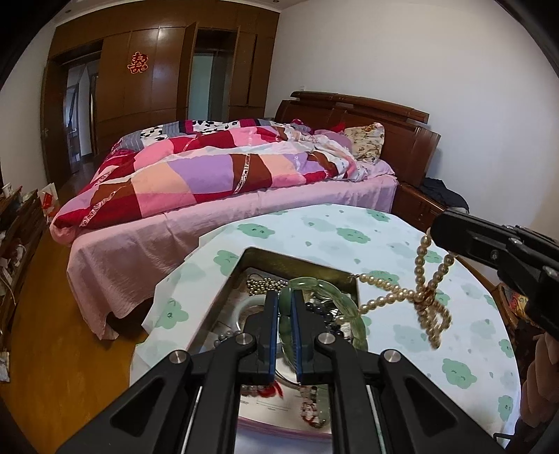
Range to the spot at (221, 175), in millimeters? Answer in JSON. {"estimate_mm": 773}
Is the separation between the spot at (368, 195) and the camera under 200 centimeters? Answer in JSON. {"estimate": true}
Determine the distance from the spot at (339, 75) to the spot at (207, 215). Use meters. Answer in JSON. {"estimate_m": 2.242}
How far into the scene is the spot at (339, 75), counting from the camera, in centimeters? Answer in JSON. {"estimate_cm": 180.2}
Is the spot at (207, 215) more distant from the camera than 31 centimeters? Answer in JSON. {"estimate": true}
